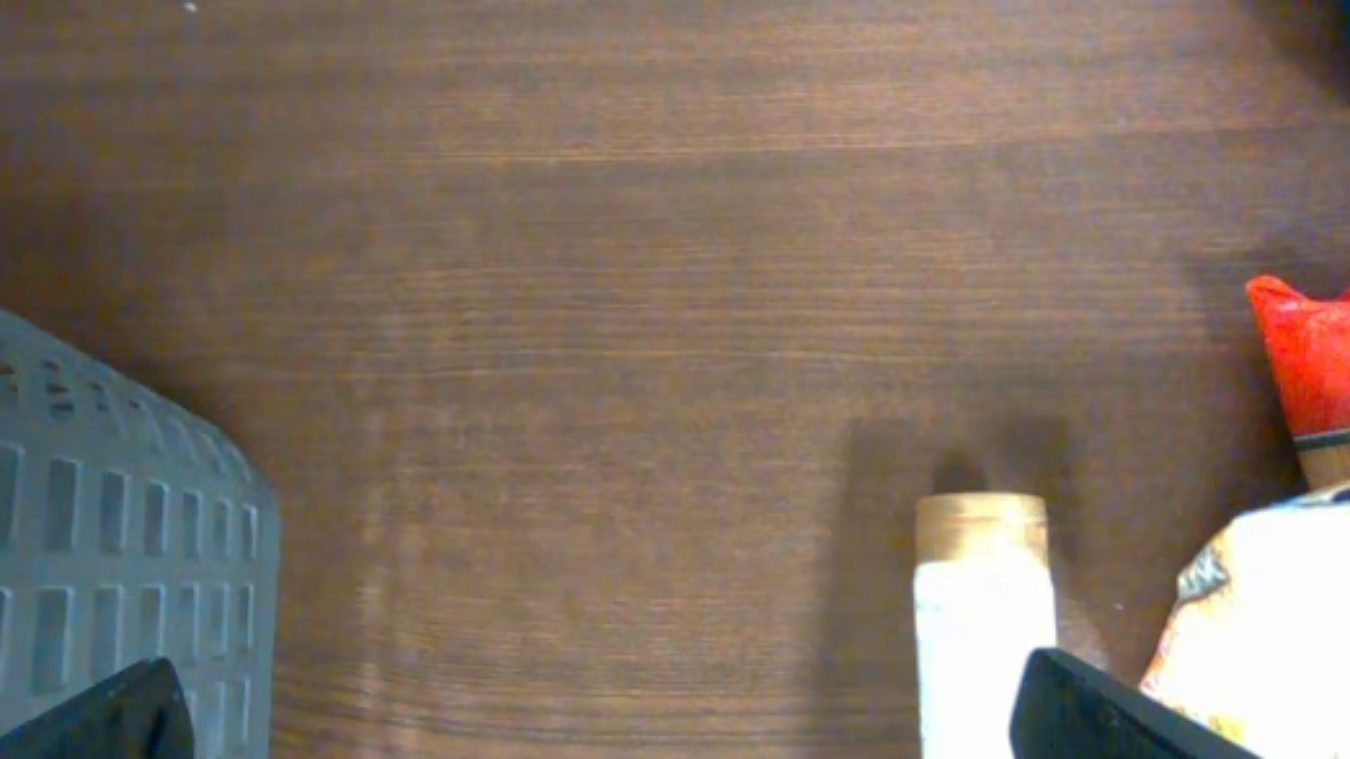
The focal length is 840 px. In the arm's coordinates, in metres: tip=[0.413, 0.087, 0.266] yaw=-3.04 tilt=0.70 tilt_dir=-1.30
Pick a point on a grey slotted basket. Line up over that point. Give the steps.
Grey slotted basket: pixel (27, 517)
Where the gripper would land: (694, 629)
Error right in the picture ≈ -0.166 m
Error up in the picture ≈ 0.032 m
Picture right, in the arm's axes = (cos(yaw), sin(yaw)) = (cos(-3.04), sin(-3.04)) = (-0.995, -0.101)
Picture up, in the arm's axes = (-sin(yaw), cos(yaw)) = (0.101, -0.995)
Move = error right × picture right + error up × picture up = -0.166 × (-0.995, -0.101) + 0.032 × (0.101, -0.995) = (0.168, -0.015) m
New position = tip + move = (0.413, 0.087) + (0.168, -0.015) = (0.581, 0.072) m
Distance to move = √(0.168² + (-0.015)²) = 0.169 m
Already lined up (within 0.02 m)? 0.169 ≥ 0.02, so no
